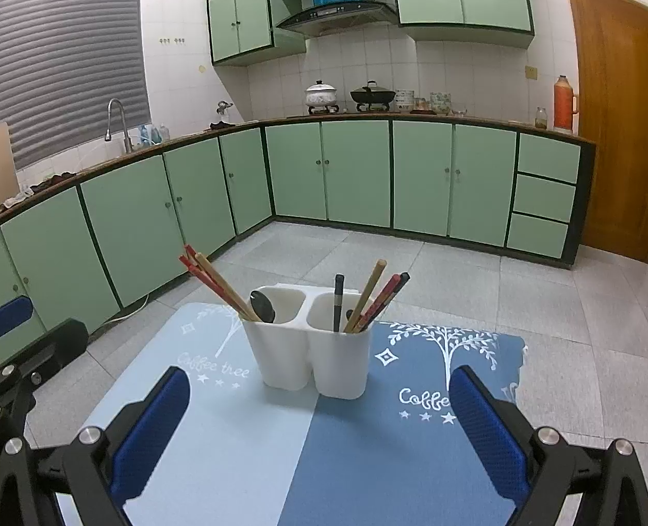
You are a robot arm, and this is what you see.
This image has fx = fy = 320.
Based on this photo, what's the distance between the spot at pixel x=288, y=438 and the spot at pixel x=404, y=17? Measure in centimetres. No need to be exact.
Around 201 centimetres

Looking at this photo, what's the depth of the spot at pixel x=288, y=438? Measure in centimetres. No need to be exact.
Around 33 centimetres

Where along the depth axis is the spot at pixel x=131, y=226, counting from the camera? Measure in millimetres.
Around 1354 millimetres

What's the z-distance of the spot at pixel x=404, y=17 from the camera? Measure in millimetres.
Around 1372 millimetres

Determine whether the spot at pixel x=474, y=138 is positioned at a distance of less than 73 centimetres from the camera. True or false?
False

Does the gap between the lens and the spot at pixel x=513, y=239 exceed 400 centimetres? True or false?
False

